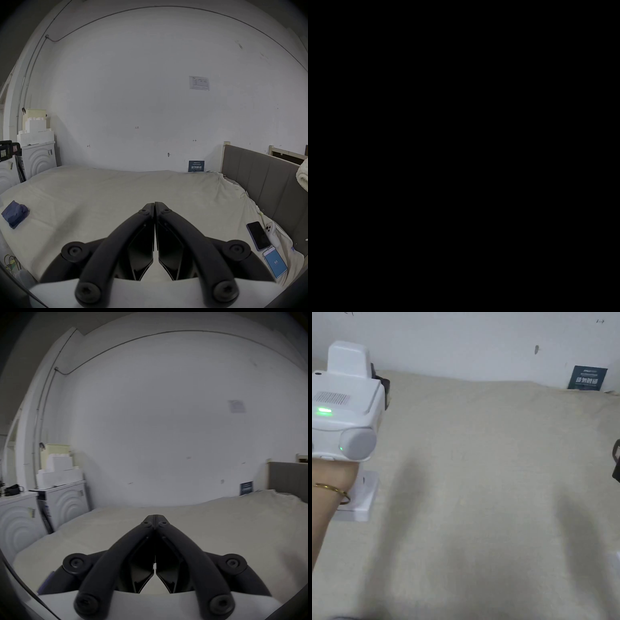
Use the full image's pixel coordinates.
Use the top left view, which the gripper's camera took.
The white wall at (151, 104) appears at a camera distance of 1116 mm.
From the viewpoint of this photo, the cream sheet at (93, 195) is 663 mm away.
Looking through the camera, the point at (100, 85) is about 1126 mm away.
